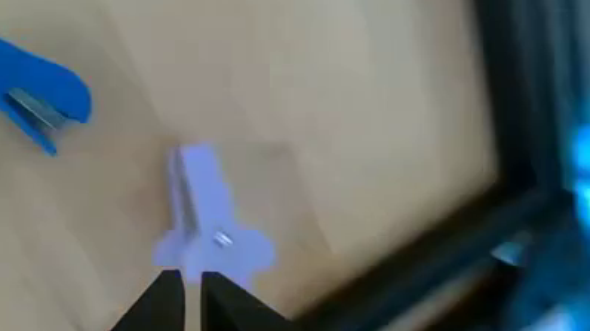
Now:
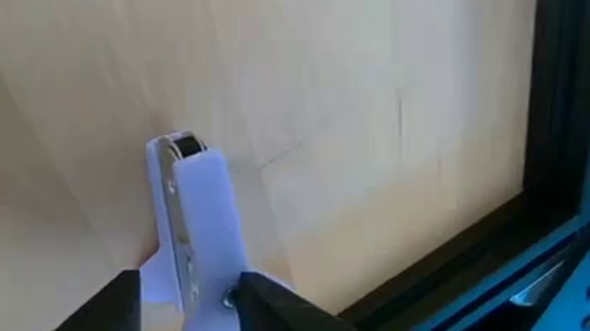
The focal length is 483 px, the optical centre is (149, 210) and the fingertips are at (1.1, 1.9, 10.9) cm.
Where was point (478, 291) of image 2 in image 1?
[472, 250]
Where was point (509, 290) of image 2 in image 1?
[499, 252]
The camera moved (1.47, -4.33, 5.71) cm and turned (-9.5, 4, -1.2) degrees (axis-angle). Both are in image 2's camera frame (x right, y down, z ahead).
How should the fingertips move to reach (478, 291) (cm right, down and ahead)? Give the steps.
Match in image 1: (472, 250)
Lens distortion: small
Without the rotation = (472, 250) rotated by (9.5, -4, 1.2) degrees = (425, 176)
Shift in y = 176 - 291 = -115 px
Pixels from centre = 176 - 210 = -34 px
Depth = (focal length * move down - pixels from centre * move ahead) / shift = (483 * (-4.33) - (-34) * 5.71) / (-115) = (-2091.39 - (-194.14)) / (-115) = -1897.25 / (-115) = 16.5 cm
Right of the camera = (x - centre x) * depth / focal length = (478 - 149) * 16.5 / 483 = 11.2 cm
Down from the camera = (y - centre y) * depth / focal length = (291 - 210) * 16.5 / 483 = 2.8 cm
Offset = (right, down, depth) - fingertips = (11.2, 2.8, 16.5) - (1.1, 1.9, 10.9) = (10.1, 0.9, 5.6) cm
Between the fingers? no
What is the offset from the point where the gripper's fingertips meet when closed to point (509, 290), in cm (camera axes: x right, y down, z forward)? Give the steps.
Match in image 1: (499, 252)
Lens distortion: small
Without the rotation = (499, 252) rotated by (9.5, -4, 1.2) degrees = (449, 178)
Shift in y = 178 - 290 = -112 px
Pixels from centre = 178 - 210 = -32 px
Depth = (focal length * move down - pixels from centre * move ahead) / shift = (483 * (-4.33) - (-32) * 5.71) / (-112) = (-2091.39 - (-182.72)) / (-112) = -1908.67 / (-112) = 17.0 cm
Right of the camera ~ 12.8 cm
Down from the camera ~ 2.9 cm
Offset = (right, down, depth) - fingertips = (12.8, 2.9, 17.0) - (1.1, 1.9, 10.9) = (11.7, 1.0, 6.1) cm
Between the fingers? no
